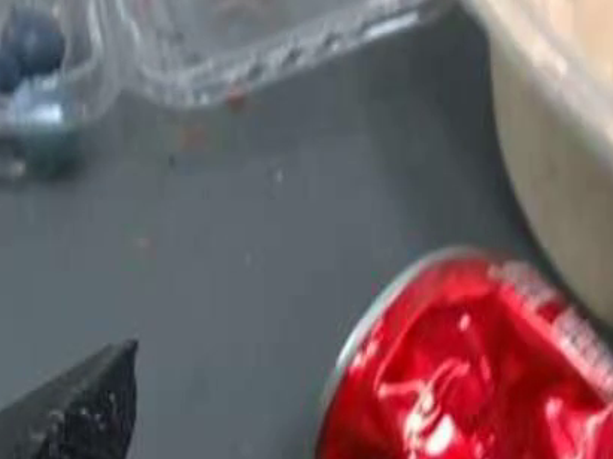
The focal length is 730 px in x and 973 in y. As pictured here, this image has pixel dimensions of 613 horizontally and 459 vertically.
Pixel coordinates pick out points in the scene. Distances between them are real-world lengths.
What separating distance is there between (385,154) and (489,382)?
0.14 metres

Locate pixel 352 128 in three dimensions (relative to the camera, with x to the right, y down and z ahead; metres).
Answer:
(0.017, -0.027, 0.268)

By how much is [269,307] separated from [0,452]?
12.5cm

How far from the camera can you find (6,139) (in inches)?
9.13

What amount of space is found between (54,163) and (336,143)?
0.09m

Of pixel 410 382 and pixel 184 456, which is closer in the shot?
pixel 410 382

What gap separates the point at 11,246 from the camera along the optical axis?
0.22m

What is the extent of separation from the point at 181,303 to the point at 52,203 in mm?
49

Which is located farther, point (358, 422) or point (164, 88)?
point (164, 88)

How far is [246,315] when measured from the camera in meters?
0.21

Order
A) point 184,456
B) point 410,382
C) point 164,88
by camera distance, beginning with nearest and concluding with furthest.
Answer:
point 410,382 < point 184,456 < point 164,88

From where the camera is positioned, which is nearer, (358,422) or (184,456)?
(358,422)

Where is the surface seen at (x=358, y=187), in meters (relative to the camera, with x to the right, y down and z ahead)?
(0.018, -0.010, 0.250)

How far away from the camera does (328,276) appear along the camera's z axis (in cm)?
22.3

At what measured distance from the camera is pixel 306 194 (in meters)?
0.24

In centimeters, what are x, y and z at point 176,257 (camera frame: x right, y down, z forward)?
(-3.8, 0.7, 22.1)

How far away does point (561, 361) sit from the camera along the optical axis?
0.12 m

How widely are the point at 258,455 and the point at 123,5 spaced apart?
0.467 ft

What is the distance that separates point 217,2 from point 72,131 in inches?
2.62

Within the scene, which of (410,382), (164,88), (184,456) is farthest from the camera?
(164,88)

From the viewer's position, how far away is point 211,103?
10.37 inches

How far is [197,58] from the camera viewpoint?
0.26 m

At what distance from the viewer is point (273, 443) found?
0.18m
